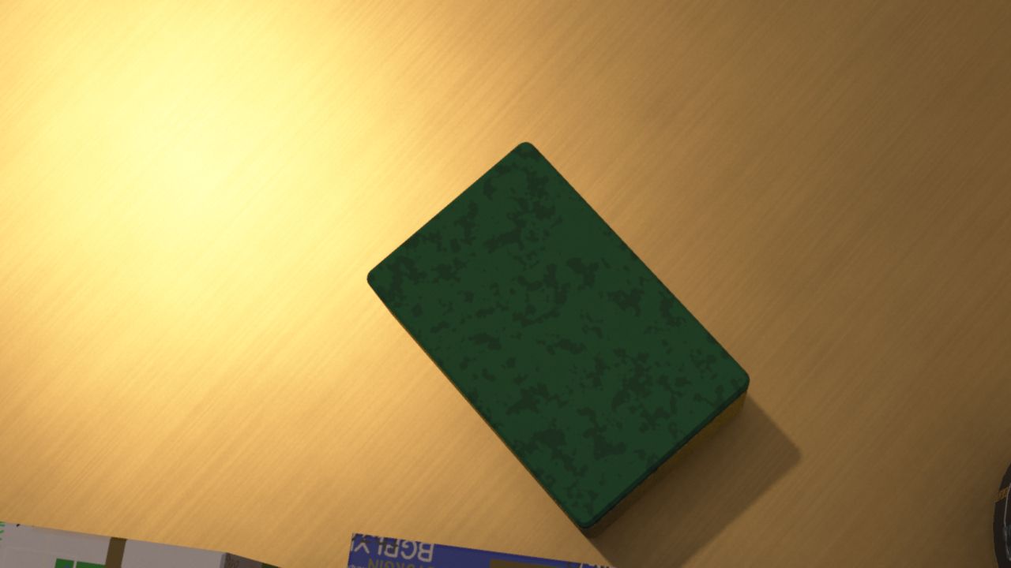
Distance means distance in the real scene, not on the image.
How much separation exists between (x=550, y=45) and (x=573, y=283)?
9.1 centimetres

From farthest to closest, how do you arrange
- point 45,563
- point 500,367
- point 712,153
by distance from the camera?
point 712,153, point 500,367, point 45,563

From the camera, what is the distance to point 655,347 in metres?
0.387

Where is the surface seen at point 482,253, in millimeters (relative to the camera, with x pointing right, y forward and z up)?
(-6, 398, 8)

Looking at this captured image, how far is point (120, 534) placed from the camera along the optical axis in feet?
1.401

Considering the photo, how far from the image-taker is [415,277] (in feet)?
1.308

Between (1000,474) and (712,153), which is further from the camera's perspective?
(712,153)

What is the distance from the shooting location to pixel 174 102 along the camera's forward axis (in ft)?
1.505

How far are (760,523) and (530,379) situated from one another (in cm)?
7.7

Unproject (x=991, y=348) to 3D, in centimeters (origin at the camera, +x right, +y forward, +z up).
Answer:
(13.3, 41.5, -1.8)

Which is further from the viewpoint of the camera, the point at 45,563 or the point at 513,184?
the point at 513,184

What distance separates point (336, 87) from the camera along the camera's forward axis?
45.4cm

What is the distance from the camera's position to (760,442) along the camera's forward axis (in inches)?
16.33

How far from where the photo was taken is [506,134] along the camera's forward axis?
44.5 cm

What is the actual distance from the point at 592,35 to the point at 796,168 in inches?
2.84

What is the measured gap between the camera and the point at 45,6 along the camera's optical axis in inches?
18.56

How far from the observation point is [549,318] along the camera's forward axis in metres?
0.392

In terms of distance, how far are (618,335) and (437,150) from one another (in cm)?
9.2

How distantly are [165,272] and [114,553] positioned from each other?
10.8 centimetres

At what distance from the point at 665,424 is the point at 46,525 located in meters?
0.180

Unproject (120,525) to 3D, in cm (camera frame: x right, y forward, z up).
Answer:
(-10.8, 42.8, -6.8)

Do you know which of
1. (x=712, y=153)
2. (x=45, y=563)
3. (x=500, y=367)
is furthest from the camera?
(x=712, y=153)

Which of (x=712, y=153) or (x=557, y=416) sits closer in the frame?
(x=557, y=416)
